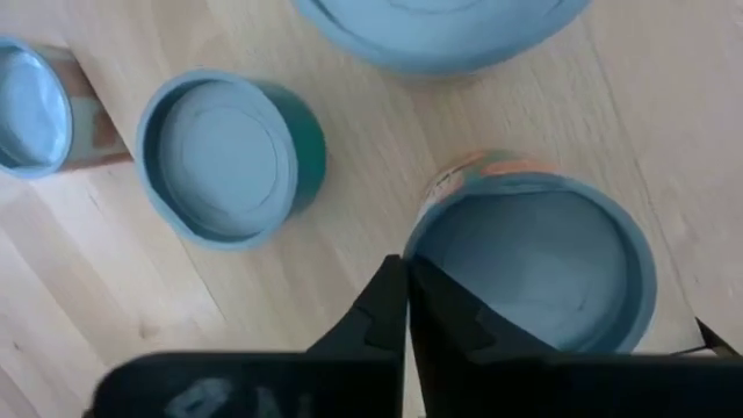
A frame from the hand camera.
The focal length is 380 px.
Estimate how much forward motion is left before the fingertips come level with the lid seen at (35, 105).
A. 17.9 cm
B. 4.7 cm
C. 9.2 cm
C
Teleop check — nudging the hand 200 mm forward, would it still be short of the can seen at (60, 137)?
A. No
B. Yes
A
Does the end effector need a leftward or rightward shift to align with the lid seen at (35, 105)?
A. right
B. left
B
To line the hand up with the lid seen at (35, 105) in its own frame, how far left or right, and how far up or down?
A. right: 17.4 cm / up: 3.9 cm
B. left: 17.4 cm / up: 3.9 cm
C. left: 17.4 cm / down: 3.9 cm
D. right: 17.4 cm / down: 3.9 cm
B
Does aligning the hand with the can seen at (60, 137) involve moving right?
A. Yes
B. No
B
